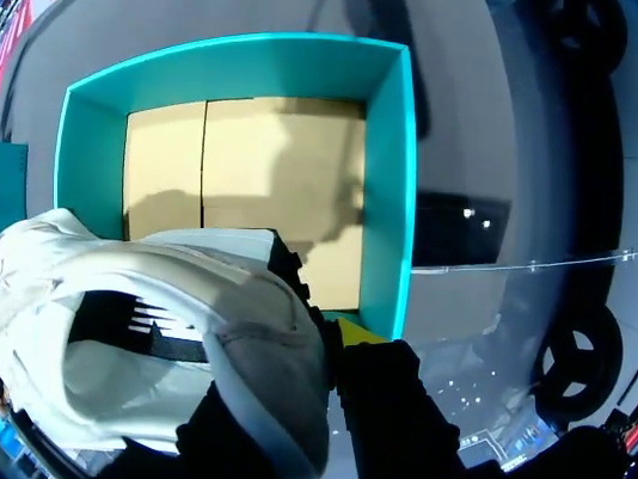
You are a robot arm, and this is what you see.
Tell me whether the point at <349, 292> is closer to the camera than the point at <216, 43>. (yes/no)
No
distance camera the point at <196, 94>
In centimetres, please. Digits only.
25.3
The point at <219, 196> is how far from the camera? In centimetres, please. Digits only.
30.7
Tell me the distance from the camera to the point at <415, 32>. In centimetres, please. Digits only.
27.5
